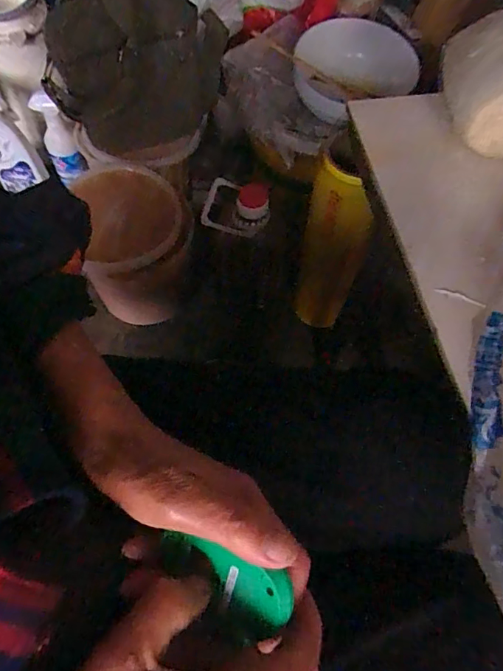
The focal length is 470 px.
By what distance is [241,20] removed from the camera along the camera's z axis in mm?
784

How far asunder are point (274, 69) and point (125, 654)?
2.322 feet

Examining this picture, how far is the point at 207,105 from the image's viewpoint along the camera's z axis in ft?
2.438

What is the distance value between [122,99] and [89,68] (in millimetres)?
62

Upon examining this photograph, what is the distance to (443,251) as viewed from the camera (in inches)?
18.07

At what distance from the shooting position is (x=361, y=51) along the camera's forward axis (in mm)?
701

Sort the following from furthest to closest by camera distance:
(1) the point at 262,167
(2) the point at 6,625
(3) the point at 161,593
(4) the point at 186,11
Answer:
(1) the point at 262,167
(4) the point at 186,11
(3) the point at 161,593
(2) the point at 6,625

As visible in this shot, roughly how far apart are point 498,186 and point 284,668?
450 mm

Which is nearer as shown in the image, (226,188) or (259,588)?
(259,588)

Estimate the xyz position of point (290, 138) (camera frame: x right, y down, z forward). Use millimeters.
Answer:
(58, -295, 699)

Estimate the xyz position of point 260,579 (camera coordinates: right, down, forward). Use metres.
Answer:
(0.004, 0.110, 0.209)

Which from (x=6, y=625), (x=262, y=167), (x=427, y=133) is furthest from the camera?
(x=262, y=167)

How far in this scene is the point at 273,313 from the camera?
76.4 centimetres

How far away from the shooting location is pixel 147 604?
0.201 meters

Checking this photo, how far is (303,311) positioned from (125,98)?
448 millimetres

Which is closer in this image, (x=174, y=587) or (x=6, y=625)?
(x=6, y=625)

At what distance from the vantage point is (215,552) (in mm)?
216

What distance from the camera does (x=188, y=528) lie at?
211 millimetres

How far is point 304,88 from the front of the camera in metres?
0.669

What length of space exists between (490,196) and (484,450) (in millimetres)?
293

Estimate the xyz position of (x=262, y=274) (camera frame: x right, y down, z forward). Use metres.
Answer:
(0.018, -0.098, 0.746)

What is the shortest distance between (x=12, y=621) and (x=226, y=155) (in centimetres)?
76.7

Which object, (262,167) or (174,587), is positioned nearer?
(174,587)
